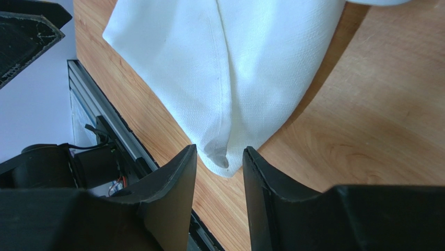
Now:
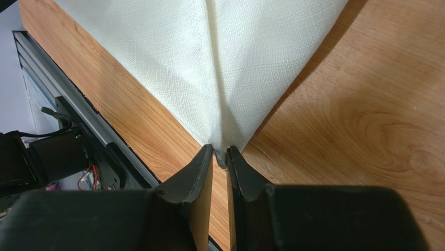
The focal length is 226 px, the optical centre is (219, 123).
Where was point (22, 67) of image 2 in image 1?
[71, 89]
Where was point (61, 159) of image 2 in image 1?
[98, 169]
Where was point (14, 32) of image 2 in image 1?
[68, 60]
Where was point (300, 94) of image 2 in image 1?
[290, 128]
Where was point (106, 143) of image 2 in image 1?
[135, 157]
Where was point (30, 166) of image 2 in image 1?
[74, 174]
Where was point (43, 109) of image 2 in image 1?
[86, 125]
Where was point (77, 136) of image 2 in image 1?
[112, 150]
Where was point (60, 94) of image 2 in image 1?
[101, 114]
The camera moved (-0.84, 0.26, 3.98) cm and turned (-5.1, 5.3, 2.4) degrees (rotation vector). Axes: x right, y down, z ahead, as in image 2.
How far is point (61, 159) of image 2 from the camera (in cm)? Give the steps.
Match in image 1: (98, 169)
Lens distortion: small
Without the rotation = (98, 169) rotated by (5.1, -5.3, -2.4) degrees = (74, 156)
Disparity in x = 74 − 61 = 13 px
Pixels from centre = 74 − 219 = -145 px
Depth = (focal length × move right − pixels from centre × move ahead) / disparity = (226 × (-0.84) − (-145) × 3.98) / 13 = (-189.84 − (-577.1)) / 13 = 387.26 / 13 = 29.8 cm
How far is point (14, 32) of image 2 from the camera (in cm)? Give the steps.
Match in image 1: (68, 60)
Lens distortion: small
Without the rotation = (68, 60) rotated by (5.1, -5.3, -2.4) degrees = (27, 40)
Disparity in x = 27 − 14 = 13 px
Pixels from centre = 27 − 219 = -192 px
Depth = (focal length × move right − pixels from centre × move ahead) / disparity = (226 × (-0.84) − (-192) × 3.98) / 13 = (-189.84 − (-764.16)) / 13 = 574.32 / 13 = 44.2 cm
